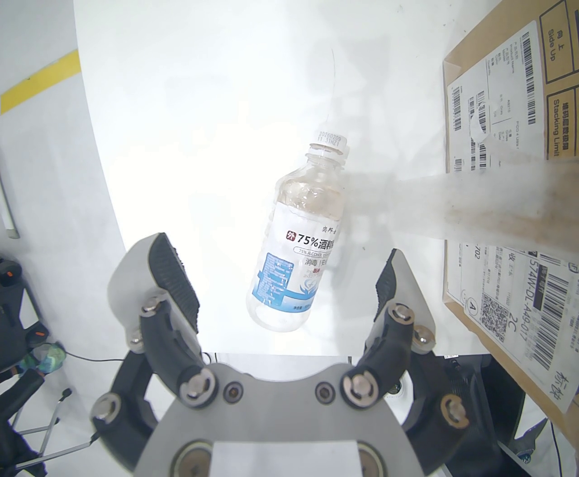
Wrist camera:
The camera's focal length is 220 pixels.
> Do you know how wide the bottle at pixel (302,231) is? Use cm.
5.6
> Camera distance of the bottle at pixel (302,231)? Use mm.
170
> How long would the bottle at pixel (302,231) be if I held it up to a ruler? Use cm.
17.2
